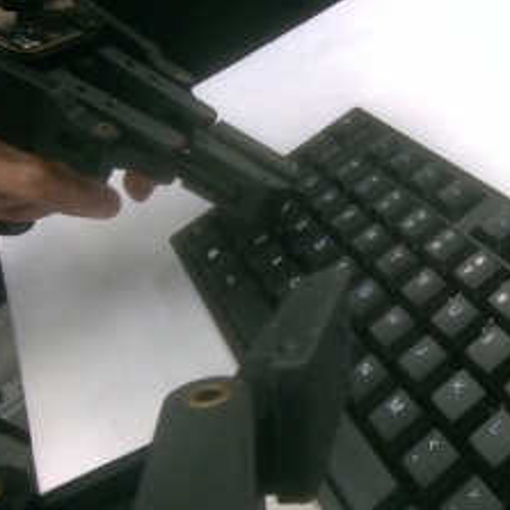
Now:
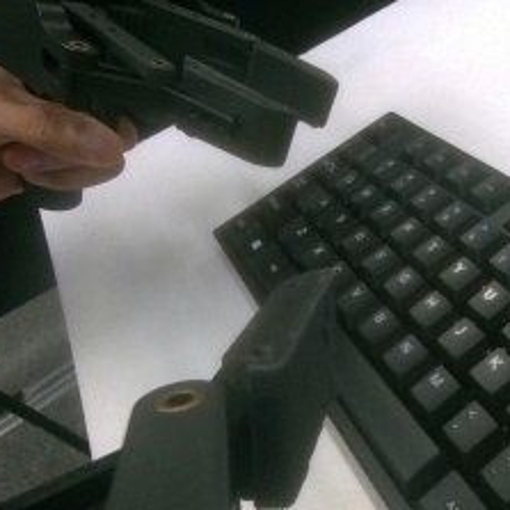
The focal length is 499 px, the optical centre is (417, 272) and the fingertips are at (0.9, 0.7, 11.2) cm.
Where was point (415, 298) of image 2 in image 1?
[375, 314]
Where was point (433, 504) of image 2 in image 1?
out of view
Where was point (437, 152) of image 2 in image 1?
[403, 151]
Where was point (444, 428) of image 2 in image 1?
[403, 460]
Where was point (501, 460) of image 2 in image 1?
[462, 496]
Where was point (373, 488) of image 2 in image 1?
out of view
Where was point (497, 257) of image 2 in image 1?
[462, 268]
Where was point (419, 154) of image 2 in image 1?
[384, 154]
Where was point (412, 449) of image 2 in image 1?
[370, 482]
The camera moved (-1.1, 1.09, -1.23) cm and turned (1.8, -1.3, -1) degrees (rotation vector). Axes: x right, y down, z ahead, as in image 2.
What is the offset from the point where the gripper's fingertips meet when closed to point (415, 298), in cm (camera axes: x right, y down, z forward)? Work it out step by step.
Same point in image 1: (375, 314)
Lens distortion: small
With the camera's turn undone = (375, 314) rotated by (-1.8, 1.3, 1) degrees = (385, 329)
Shift in y = 329 − 298 = 31 px
Pixels from centre = 329 − 272 = 57 px
Depth = (focal length × move down − pixels from centre × move ahead) ÷ shift = (499 × 1.09 − 57 × (-1.23)) ÷ 31 = (543.91 − (-70.11)) ÷ 31 = 614.02 ÷ 31 = 19.8 cm
Right of the camera = (x − centre x) × depth ÷ focal length = (415 − 417) × 19.8 ÷ 499 = -0.1 cm
Down from the camera = (y − centre y) × depth ÷ focal length = (298 − 272) × 19.8 ÷ 499 = 1.0 cm
From the fingertips = (right, down, depth) − fingertips = (-0.1, 1.0, 19.8) − (0.9, 0.7, 11.2) = (-1.0, 0.3, 8.6) cm
Would closing now pinch that exact spot? no
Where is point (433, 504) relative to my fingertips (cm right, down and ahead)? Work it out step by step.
Same point in image 1: out of view, so can't triangulate
Depth ≈ 14.8 cm
Right of the camera = (x − centre x) × depth ÷ focal length = (433 − 417) × 14.8 ÷ 499 = 0.5 cm
Down from the camera = (y − centre y) × depth ÷ focal length = (504 − 272) × 14.8 ÷ 499 = 6.9 cm
From the fingertips = (right, down, depth) − fingertips = (0.5, 6.9, 14.8) − (0.9, 0.7, 11.2) = (-0.4, 6.2, 3.6) cm
Would closing now pinch that exact spot? no
